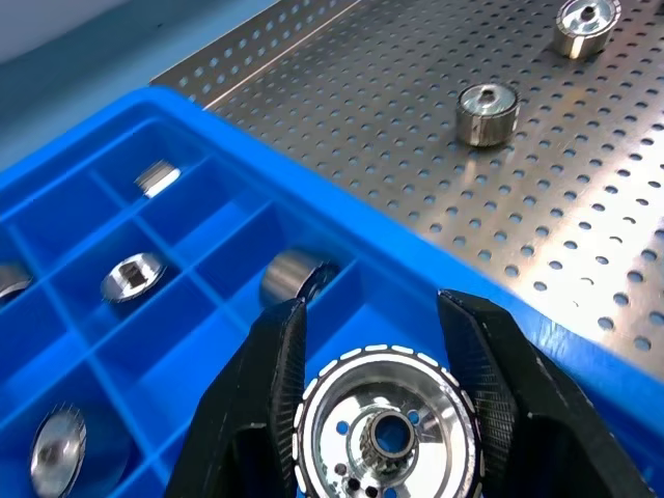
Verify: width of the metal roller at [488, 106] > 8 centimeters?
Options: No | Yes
No

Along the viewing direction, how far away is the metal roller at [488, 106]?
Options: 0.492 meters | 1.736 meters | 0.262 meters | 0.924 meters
0.262 meters

